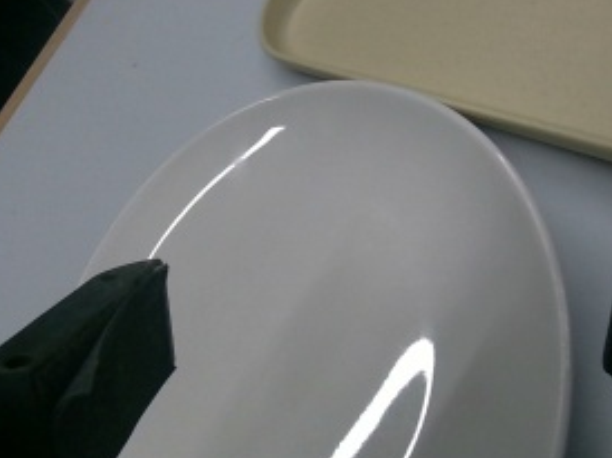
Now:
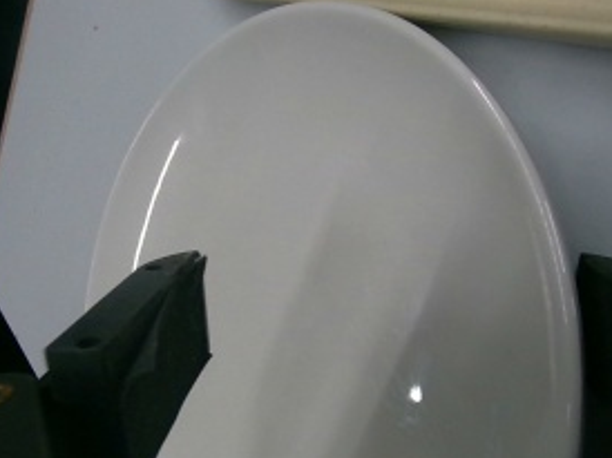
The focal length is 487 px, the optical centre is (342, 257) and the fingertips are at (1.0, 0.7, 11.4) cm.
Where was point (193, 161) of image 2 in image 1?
[211, 198]
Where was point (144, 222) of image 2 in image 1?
[154, 246]
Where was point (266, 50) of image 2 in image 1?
[317, 109]
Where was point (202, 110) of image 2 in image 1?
[236, 154]
